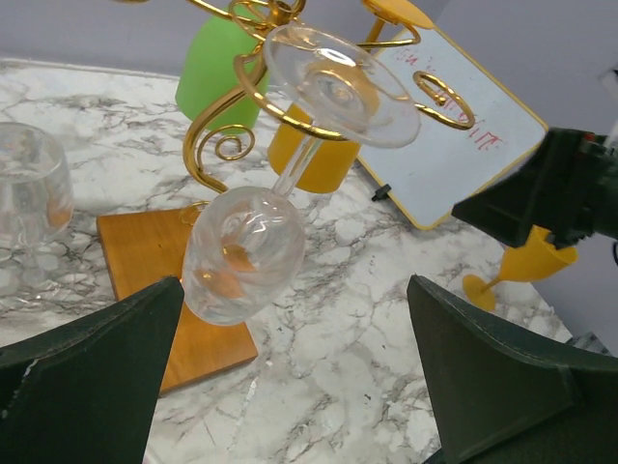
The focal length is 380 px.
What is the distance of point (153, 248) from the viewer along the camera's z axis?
0.44 m

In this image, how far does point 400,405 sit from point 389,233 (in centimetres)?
29.9

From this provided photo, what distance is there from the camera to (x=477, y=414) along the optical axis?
89mm

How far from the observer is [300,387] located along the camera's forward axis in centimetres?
43.7

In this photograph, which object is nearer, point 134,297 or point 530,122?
point 134,297

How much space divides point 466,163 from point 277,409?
0.52 meters

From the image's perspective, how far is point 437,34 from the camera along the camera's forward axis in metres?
0.73

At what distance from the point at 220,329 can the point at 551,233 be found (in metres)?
0.34

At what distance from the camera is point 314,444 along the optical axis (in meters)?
0.40

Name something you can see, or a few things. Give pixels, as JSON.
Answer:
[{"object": "yellow glass", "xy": [526, 265]}, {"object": "clear wine glass", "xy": [243, 252]}, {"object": "gold wine glass rack", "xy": [194, 140]}]

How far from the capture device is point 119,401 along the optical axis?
0.330 ft

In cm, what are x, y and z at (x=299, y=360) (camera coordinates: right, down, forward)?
(-1.5, 14.8, 45.6)

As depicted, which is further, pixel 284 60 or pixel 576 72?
pixel 576 72

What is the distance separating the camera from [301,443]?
1.311 feet

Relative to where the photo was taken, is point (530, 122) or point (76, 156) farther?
point (530, 122)

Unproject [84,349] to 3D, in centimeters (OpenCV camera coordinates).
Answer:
(-5.2, 2.6, 8.5)

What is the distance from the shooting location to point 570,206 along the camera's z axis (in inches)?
11.95

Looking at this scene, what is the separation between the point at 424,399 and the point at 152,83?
0.65 m
